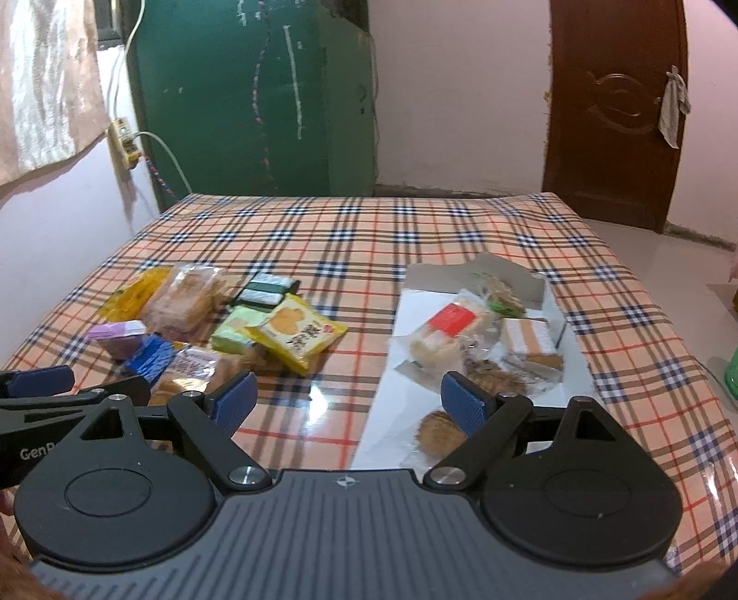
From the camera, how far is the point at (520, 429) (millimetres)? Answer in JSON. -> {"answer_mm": 72}
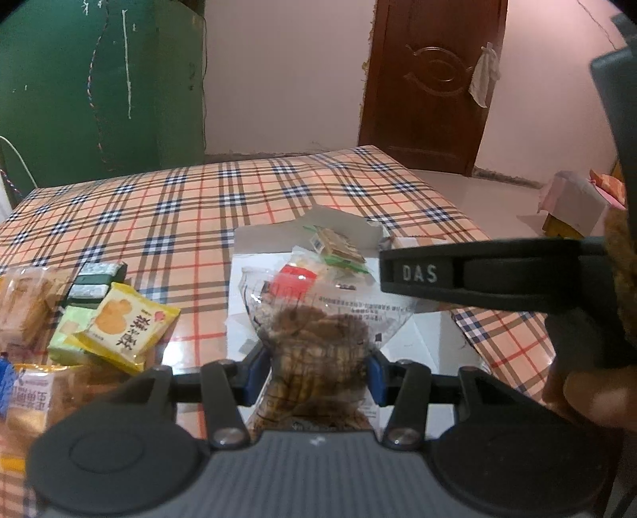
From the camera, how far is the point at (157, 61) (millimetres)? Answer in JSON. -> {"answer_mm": 502}
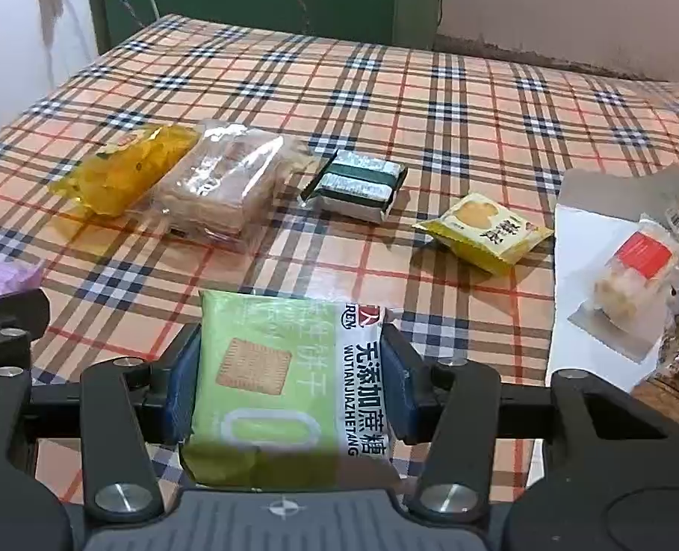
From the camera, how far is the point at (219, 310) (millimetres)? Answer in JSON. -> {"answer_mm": 137}
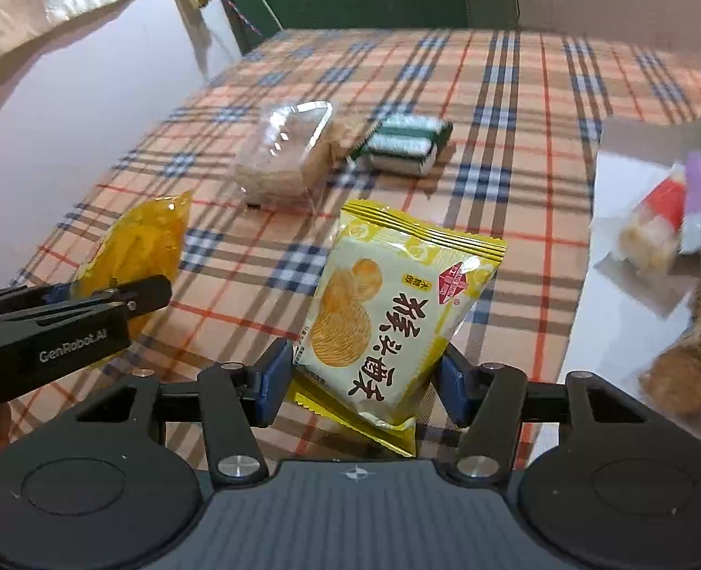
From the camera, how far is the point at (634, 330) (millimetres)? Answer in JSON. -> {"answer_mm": 160}
